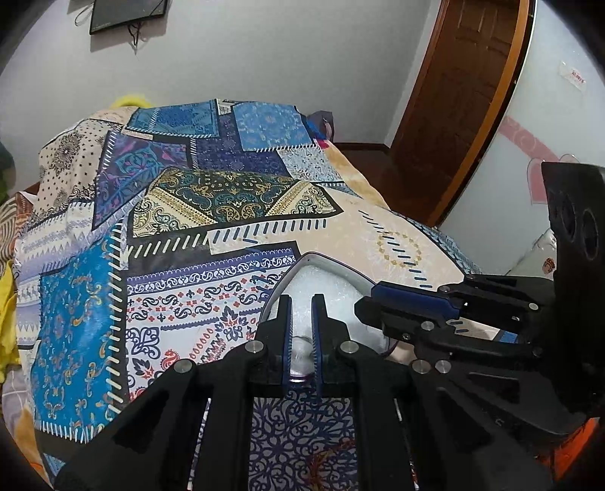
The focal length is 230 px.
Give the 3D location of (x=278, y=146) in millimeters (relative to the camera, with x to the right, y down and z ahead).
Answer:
(-62, -245, 548)

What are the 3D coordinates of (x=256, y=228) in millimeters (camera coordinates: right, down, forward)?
(-46, -15, 227)

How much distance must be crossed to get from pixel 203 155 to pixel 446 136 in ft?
5.588

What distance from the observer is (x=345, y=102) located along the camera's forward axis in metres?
1.462

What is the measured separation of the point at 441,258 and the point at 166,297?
287 millimetres

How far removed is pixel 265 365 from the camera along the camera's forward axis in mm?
73

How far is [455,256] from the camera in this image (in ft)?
0.811

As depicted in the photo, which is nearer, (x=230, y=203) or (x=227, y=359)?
(x=227, y=359)

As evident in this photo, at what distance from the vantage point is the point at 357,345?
0.078 meters

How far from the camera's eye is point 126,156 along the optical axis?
12.28 inches

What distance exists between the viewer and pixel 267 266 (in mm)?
208

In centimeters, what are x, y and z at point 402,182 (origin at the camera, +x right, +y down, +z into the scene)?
(83.7, -51.7, 179.0)

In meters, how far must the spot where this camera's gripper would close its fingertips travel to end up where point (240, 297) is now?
0.074

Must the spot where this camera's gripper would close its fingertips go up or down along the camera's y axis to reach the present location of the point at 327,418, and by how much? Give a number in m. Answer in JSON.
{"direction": "down", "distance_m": 0.084}

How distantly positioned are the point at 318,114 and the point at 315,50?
442 millimetres

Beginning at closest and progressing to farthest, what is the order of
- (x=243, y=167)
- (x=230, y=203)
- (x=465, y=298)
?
(x=465, y=298) → (x=230, y=203) → (x=243, y=167)

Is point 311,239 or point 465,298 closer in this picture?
point 465,298

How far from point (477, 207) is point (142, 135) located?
132.2 centimetres

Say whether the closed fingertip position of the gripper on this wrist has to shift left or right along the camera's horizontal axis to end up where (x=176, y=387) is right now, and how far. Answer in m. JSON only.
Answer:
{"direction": "left", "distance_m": 0.038}

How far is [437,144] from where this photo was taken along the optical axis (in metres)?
1.476

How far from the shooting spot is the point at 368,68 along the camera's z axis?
128.4cm

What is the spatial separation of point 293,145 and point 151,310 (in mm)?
517

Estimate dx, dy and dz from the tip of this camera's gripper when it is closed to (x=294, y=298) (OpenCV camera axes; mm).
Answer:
(-6, 6, 42)

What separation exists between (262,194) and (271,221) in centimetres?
4.6

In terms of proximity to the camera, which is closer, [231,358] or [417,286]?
[231,358]

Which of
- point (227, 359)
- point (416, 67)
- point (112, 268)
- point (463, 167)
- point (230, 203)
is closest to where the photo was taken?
point (227, 359)

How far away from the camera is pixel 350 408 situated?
130 millimetres
